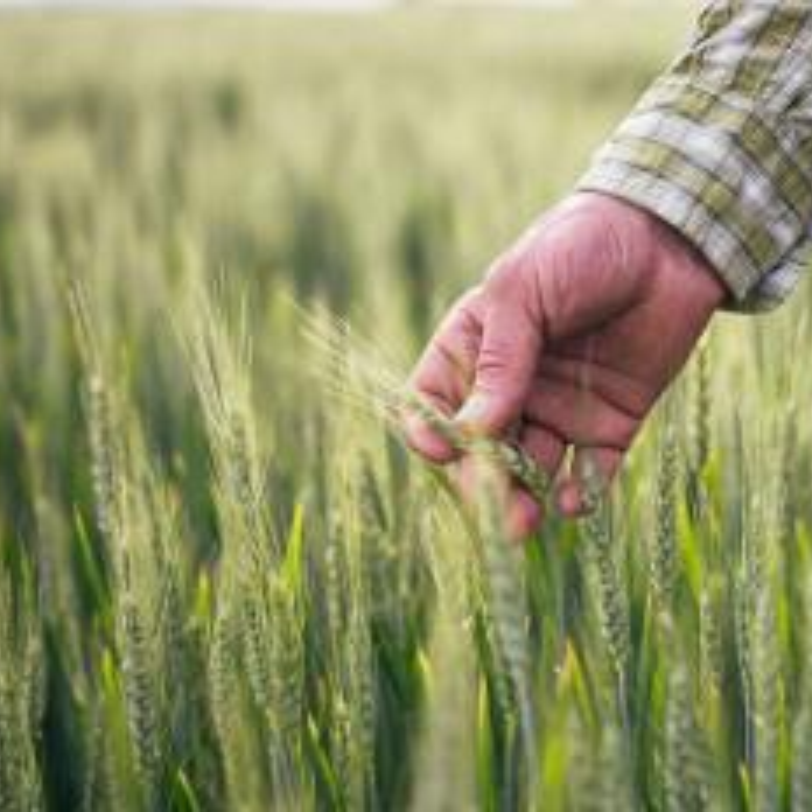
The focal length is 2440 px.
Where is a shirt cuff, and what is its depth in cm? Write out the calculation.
Pixel: (715, 187)
Opposite edges: (635, 110), (803, 274)
Size in pixels = √((803 − 635)² + (274 − 110)²) = 235 px
Real size ≈ 10.5 cm
Depth = focal length × real size / size in pixels = 2440 × 10.5 / 235 = 109.0 cm
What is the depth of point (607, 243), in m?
1.077
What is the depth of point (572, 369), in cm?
111.8
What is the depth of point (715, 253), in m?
1.096
